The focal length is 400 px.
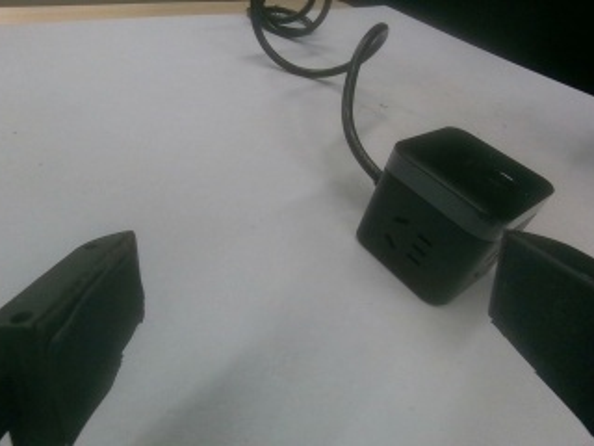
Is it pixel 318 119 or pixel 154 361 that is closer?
pixel 154 361

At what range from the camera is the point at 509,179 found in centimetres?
18.5

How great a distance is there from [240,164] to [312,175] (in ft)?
0.150

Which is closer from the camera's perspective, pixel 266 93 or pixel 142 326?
pixel 142 326

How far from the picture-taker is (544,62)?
0.667 m

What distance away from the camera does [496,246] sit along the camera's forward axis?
0.584 feet

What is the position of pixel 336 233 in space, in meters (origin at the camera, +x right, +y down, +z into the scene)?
(0.021, 0.006, 0.221)

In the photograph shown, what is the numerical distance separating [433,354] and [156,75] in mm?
268

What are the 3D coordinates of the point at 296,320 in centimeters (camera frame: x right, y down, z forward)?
(-0.1, 4.2, 17.3)

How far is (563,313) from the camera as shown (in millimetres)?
77

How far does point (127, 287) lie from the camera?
0.079 m

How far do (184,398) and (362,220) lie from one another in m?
0.122

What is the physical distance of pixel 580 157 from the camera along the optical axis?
1.243 feet

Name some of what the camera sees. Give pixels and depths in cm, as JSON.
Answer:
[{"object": "cube", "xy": [451, 210], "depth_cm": 17.0}]

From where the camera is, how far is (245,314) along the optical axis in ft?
0.553

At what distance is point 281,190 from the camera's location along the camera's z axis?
23.6 cm

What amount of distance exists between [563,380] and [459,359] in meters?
0.108

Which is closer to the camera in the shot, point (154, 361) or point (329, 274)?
point (154, 361)
